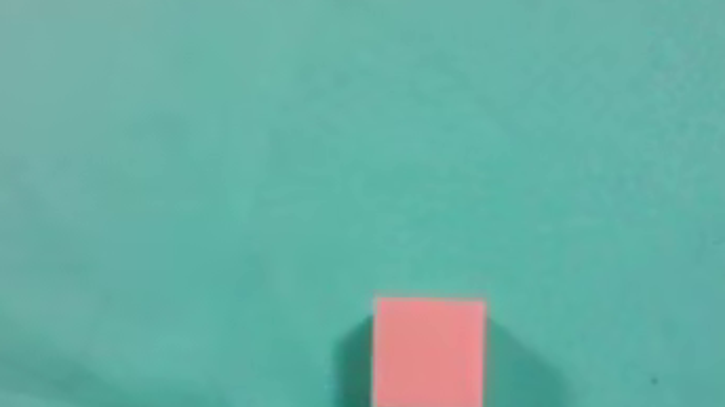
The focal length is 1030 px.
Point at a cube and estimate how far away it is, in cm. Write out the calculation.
Location: (430, 351)
Endpoints: (374, 354), (484, 357)
Size in the image = √((484 − 374)² + (357 − 354)²) = 110 px
Real size ≈ 3.5 cm
Depth = focal length × real size / size in the image = 1030 × 3.5 / 110 = 32.8 cm
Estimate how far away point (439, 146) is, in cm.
37.5
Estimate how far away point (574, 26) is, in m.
0.376
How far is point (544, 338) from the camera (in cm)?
36.7
